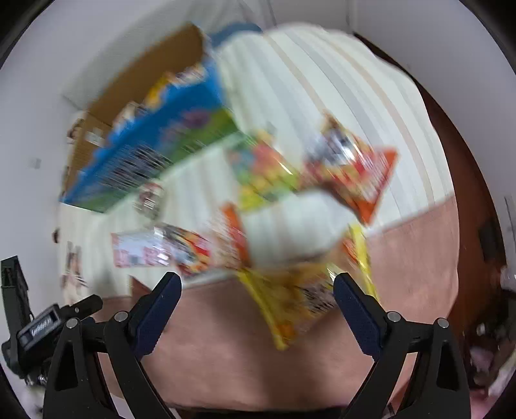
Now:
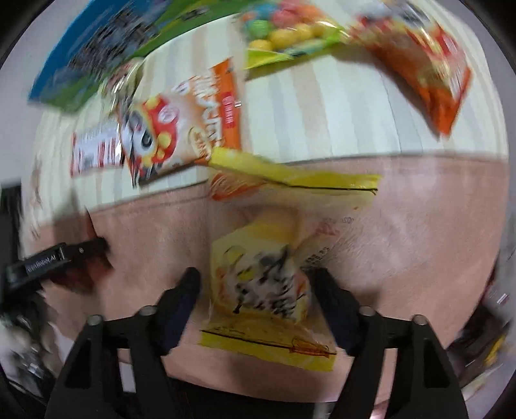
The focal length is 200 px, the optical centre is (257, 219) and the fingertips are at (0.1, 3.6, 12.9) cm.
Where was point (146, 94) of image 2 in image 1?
[175, 213]
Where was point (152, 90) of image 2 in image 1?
[180, 213]
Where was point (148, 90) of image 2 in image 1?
[177, 211]
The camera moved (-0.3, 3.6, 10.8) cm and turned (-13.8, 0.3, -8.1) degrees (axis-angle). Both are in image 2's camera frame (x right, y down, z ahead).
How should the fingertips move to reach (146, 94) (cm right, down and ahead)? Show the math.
In image 1: (175, 213)
Lens distortion: too large to triangulate
Depth ≈ 13.5 cm
Right of the camera ≈ -10.1 cm
Down from the camera ≈ -11.5 cm
From the fingertips = (right, down, depth) - fingertips = (-10.1, -11.5, 13.5) - (0.1, 3.6, 12.9) = (-10.2, -15.1, 0.6) cm
Is that point where the fingertips would close? no
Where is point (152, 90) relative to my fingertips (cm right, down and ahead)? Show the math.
In image 1: (180, 213)
Lens distortion: too large to triangulate
Depth ≈ 13.4 cm
Right of the camera ≈ -9.4 cm
Down from the camera ≈ -11.6 cm
From the fingertips = (right, down, depth) - fingertips = (-9.4, -11.6, 13.4) - (0.1, 3.6, 12.9) = (-9.5, -15.2, 0.5) cm
Is that point where the fingertips would close? no
